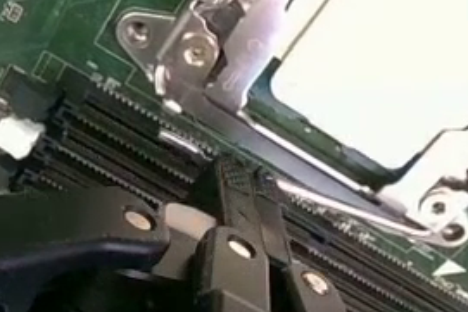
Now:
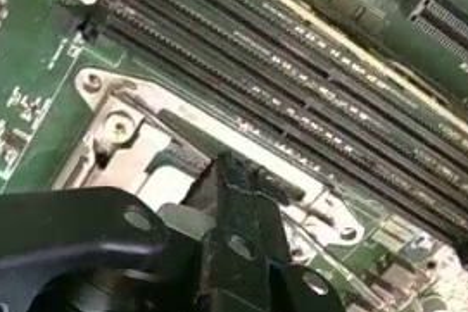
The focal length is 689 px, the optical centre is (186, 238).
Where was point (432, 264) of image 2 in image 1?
out of view
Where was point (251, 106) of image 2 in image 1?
out of view
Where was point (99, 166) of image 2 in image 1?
out of view
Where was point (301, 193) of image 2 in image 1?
out of view
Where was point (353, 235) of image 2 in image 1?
out of view
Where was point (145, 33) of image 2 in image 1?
out of view
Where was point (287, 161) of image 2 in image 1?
out of view
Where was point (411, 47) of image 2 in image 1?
out of view
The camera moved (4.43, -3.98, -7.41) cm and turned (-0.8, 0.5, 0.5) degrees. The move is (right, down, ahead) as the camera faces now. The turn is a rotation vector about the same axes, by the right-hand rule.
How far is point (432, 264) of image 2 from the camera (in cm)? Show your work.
Match in image 1: out of view, so can't triangulate
Depth by eye: about 22.8 cm
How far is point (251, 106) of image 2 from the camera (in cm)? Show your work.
Match in image 1: out of view, so can't triangulate
Depth by eye: about 19.3 cm
